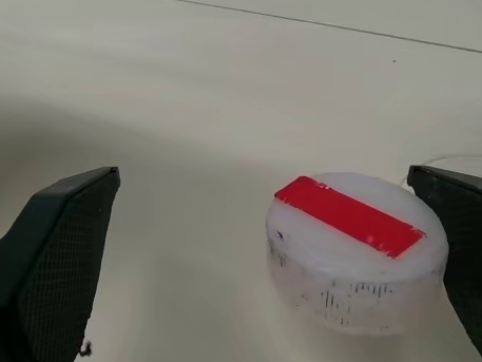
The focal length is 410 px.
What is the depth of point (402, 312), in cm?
7.5
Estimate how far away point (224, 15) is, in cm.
28.9
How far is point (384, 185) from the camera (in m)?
0.093
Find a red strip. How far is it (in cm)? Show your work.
Position in the image: (388, 234)
Edge pixels: (288, 185), (410, 246)
Apparent span = √((410 − 288)² + (246 − 185)²) = 136 px
Physical span ≈ 2.8 cm
Distance from the camera = focal length × physical span / apparent span = 410 × 2.8 / 136 = 8.4 cm
